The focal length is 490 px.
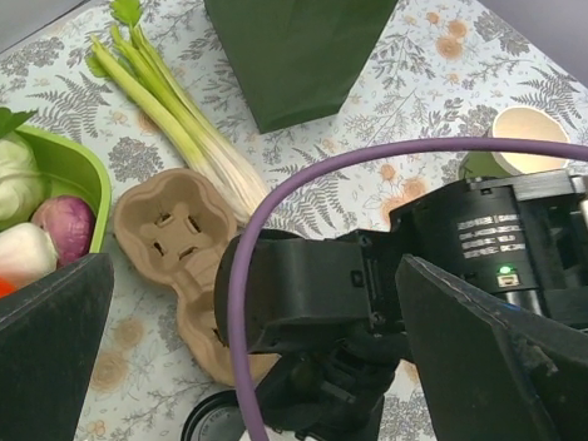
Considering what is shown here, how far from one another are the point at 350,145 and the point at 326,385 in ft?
1.264

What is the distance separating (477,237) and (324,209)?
362mm

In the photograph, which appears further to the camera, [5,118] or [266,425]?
[5,118]

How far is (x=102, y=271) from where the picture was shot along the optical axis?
0.140 metres

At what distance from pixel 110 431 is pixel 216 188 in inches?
9.87

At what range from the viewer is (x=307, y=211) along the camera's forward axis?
57.4 cm

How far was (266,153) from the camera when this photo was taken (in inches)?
23.21

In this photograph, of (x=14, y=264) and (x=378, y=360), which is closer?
(x=378, y=360)

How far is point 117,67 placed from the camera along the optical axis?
1.848ft

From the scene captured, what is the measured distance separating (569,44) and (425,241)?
678mm

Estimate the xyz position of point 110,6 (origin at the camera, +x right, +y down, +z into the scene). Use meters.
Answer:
(-0.239, -0.280, 0.618)

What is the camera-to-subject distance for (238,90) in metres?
0.612

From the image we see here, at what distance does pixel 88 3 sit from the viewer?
0.619 m

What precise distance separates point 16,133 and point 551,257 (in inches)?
18.16

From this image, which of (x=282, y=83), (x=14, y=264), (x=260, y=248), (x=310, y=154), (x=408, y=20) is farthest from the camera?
(x=408, y=20)

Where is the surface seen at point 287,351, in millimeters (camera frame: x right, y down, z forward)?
(-3, 63, 240)

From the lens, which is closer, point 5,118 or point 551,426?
point 551,426

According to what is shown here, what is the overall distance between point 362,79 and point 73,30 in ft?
1.243

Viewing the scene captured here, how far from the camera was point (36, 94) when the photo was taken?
0.555m

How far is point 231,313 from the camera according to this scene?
21.6 centimetres

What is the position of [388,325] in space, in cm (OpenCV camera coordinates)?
(4.3, 4.9, 23.3)

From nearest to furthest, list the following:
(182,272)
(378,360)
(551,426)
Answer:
1. (551,426)
2. (378,360)
3. (182,272)

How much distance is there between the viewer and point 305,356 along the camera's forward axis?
0.978 ft
